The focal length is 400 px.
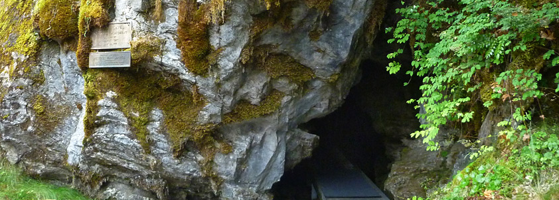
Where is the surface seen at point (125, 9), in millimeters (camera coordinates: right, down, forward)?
(-2170, -1274, 5432)

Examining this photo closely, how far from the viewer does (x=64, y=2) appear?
230 inches

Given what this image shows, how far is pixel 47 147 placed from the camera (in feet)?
20.4

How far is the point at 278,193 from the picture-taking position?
8216 millimetres

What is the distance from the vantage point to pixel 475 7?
14.1 feet

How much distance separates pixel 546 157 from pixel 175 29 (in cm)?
431

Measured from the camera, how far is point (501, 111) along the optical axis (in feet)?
14.8

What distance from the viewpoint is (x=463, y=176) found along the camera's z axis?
410 cm

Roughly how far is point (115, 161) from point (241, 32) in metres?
2.92

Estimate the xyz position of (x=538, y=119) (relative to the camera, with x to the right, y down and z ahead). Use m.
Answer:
(2.48, 0.19, 4.05)

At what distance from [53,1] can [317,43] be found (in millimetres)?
4103

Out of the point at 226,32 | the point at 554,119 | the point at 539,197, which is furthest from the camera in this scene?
the point at 226,32

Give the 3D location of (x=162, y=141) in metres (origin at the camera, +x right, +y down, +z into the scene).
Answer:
(-1.78, 0.62, 5.91)

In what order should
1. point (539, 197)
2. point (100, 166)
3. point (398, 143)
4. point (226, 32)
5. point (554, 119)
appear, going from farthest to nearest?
1. point (398, 143)
2. point (100, 166)
3. point (226, 32)
4. point (554, 119)
5. point (539, 197)

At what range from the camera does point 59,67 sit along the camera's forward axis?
6.01m

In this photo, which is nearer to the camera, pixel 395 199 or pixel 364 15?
pixel 364 15

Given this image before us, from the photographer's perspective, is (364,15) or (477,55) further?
(364,15)

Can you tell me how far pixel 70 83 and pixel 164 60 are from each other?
178cm

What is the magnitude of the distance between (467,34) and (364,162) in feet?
19.9

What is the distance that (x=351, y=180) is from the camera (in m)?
8.20

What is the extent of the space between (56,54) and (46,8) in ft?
2.32

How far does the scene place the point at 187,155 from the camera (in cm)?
610

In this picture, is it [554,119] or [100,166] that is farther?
[100,166]
